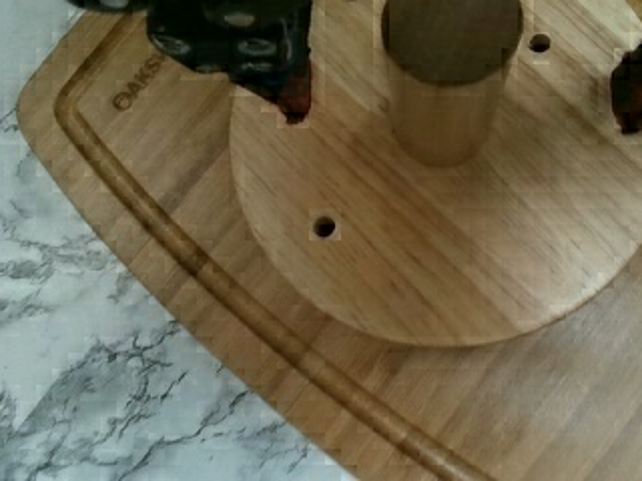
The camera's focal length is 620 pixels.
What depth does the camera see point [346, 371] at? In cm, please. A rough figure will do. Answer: 22
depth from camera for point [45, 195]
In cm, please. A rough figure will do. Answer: 27
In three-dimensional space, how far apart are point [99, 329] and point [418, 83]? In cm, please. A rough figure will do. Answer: 18
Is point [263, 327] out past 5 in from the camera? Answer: Yes.
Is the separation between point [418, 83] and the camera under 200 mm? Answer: Yes.
